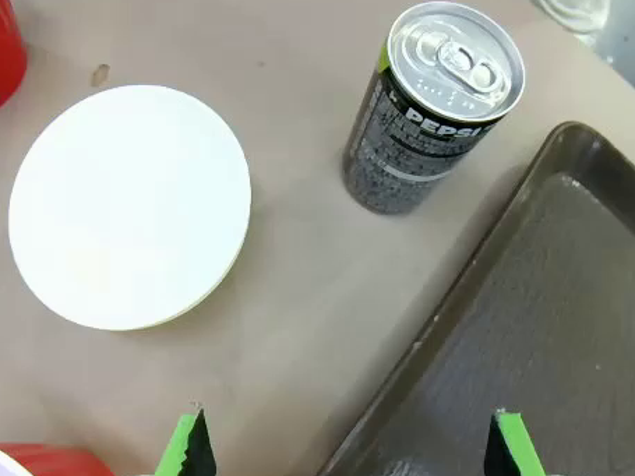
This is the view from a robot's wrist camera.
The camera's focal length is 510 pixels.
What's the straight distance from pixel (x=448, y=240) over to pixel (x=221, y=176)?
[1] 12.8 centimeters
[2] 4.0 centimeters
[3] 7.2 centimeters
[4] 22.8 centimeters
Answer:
[1] 12.8 centimeters
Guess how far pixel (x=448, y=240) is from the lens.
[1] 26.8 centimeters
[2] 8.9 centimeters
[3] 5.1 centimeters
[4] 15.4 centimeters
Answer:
[1] 26.8 centimeters
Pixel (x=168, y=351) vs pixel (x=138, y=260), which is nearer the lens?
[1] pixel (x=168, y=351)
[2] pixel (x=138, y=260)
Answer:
[2] pixel (x=138, y=260)
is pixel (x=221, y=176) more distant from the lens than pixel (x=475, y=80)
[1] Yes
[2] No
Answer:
[1] Yes
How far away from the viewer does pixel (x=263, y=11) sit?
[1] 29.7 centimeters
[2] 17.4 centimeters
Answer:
[1] 29.7 centimeters
